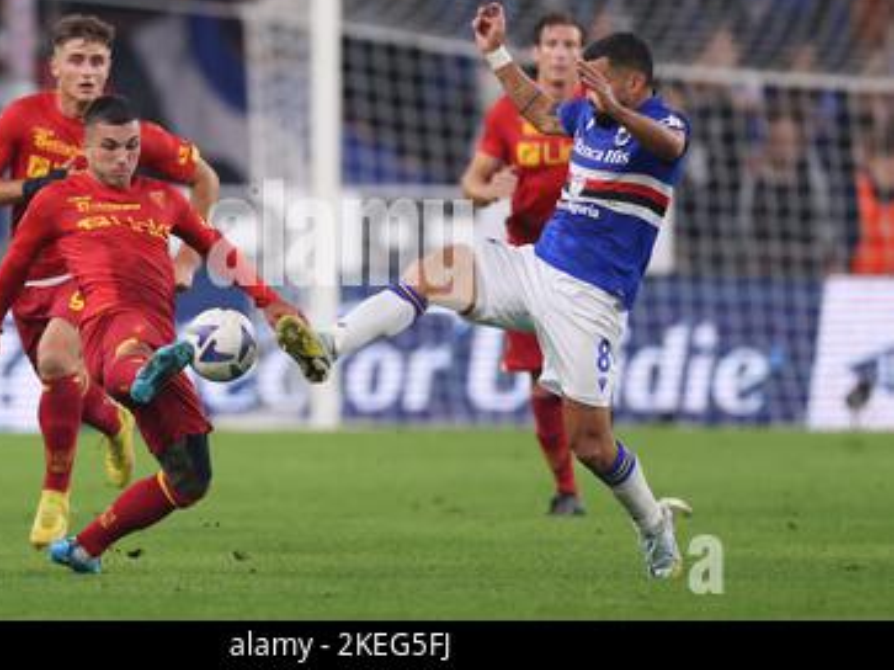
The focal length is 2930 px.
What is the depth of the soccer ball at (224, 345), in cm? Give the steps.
Endpoints: (182, 336), (256, 336)
Real span ≈ 26.1 cm
Span in pixels = 256 - 182 = 74 px
Depth = focal length · real span / span in pixels = 2930 · 26.1 / 74 = 1033.4 cm
